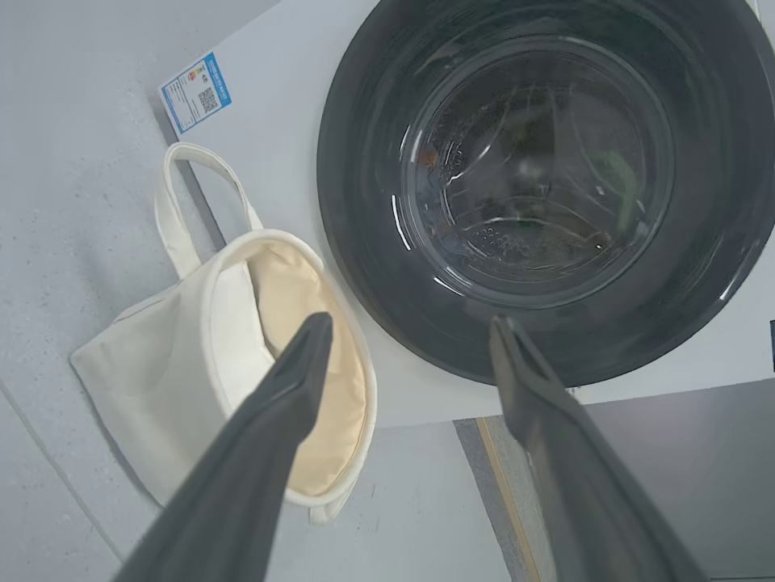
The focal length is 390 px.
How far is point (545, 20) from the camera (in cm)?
38.2
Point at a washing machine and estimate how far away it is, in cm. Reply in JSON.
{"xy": [617, 170], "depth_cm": 42.6}
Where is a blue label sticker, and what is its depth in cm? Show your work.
Location: (194, 94)
Opposite edges: (183, 73), (209, 115)
Size in the image = √((209 - 183)² + (115 - 73)²) = 49 px
Real size ≈ 6.5 cm
Distance from the camera = focal length × real size / size in the image = 390 × 6.5 / 49 = 51.7 cm
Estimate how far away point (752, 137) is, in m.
0.326
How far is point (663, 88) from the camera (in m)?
0.374
